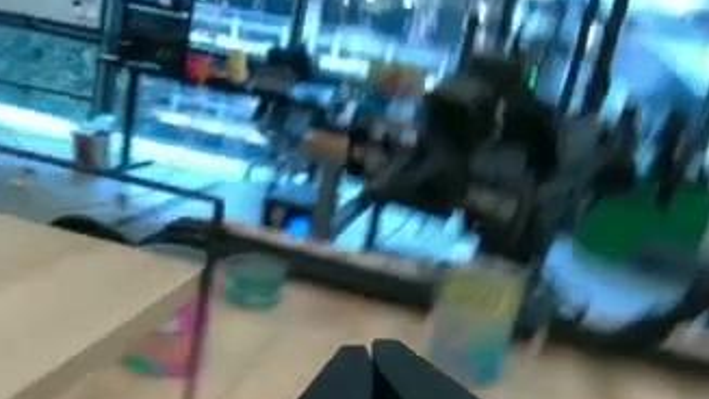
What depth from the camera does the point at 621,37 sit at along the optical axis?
11.983 feet

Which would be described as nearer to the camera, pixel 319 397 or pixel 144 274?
pixel 319 397

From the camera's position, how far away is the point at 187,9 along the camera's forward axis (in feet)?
14.04

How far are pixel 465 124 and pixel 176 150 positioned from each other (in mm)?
4013

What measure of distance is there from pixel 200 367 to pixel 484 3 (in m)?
3.69

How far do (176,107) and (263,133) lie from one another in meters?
0.60

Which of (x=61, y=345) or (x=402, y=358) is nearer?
(x=402, y=358)

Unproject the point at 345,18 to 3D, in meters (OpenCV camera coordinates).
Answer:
(-0.060, -1.025, 4.097)

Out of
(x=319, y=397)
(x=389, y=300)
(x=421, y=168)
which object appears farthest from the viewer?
(x=389, y=300)

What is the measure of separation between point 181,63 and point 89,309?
4301mm

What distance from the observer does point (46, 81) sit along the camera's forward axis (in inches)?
177.38

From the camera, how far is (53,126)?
14.901ft

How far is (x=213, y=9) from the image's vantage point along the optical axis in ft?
13.95

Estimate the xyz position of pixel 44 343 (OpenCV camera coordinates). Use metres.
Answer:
(-0.098, 0.045, 0.212)

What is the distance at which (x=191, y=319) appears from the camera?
50.3cm

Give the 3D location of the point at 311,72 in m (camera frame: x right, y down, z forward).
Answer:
(-0.264, -0.737, 4.182)

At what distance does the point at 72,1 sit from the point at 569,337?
439.8 cm

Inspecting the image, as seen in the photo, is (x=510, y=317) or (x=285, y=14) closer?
(x=510, y=317)

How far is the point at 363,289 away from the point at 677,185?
210.3 cm

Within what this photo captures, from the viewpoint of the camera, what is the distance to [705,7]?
3.54m

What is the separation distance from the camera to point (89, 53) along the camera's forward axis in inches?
174.47

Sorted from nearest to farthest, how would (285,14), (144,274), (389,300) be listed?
1. (144,274)
2. (389,300)
3. (285,14)

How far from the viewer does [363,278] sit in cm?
78.3
